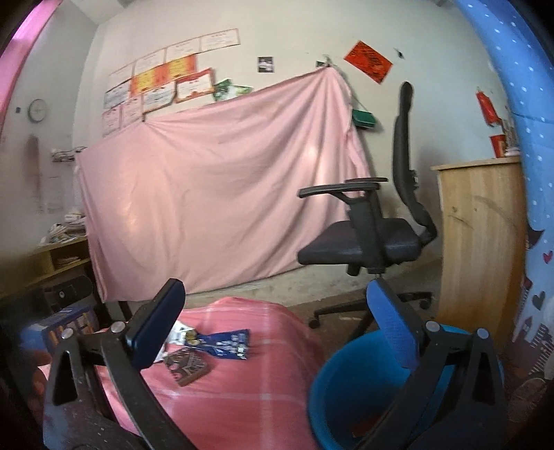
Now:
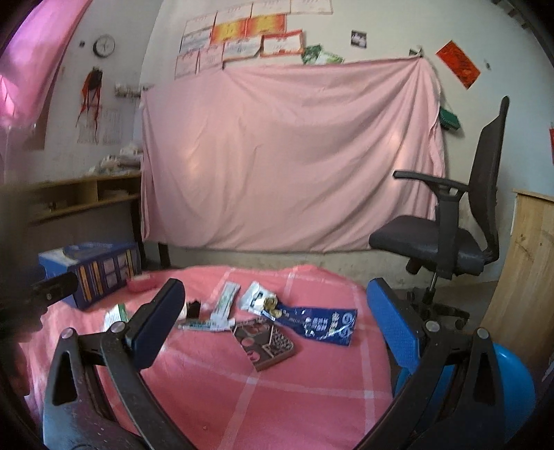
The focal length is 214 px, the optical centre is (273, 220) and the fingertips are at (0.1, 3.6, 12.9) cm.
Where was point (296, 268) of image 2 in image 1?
[218, 302]
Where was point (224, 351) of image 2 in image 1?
[157, 375]
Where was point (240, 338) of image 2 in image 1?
[168, 364]
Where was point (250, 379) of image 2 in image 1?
[175, 392]
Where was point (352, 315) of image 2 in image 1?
[245, 334]
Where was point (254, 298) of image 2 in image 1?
[179, 333]
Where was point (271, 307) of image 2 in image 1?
[191, 338]
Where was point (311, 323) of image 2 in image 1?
[221, 345]
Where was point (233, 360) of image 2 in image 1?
[163, 381]
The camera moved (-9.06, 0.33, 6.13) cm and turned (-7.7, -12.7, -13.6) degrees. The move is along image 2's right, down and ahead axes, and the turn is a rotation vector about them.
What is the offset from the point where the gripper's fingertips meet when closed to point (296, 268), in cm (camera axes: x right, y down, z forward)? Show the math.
Match in image 1: (218, 302)
Lens distortion: too large to triangulate
Estimated depth ~ 35.4 cm
Right of the camera ~ 4.0 cm
Down from the camera ~ 8.1 cm
From the fingertips = (right, down, depth) - fingertips = (4.0, 8.1, 35.4) - (0.1, 3.6, 12.9) = (3.9, 4.5, 22.5) cm
Between the fingers? no
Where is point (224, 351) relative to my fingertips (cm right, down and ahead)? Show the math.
Match in image 1: (157, 375)
Lens distortion: too large to triangulate
Estimated depth ~ 18.7 cm
Right of the camera ~ -5.0 cm
Down from the camera ~ 13.6 cm
From the fingertips = (right, down, depth) - fingertips = (-5.0, 13.6, 18.7) - (0.1, 3.6, 12.9) = (-5.1, 10.0, 5.8) cm
Between the fingers? no
